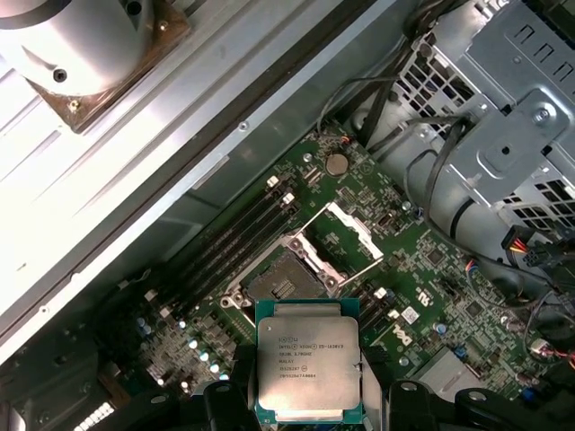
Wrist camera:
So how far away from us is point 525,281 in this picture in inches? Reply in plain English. Looks like 12.5 inches.
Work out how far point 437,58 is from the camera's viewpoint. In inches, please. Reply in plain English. Depth: 10.2 inches.
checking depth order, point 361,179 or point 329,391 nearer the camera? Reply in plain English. Point 329,391, it seems.
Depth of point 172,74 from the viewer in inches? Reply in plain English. The camera is 13.5 inches from point 172,74.
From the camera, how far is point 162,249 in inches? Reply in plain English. Depth: 11.8 inches.
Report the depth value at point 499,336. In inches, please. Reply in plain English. Estimated at 12.5 inches.
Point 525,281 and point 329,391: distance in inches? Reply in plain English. The distance is about 10.3 inches.
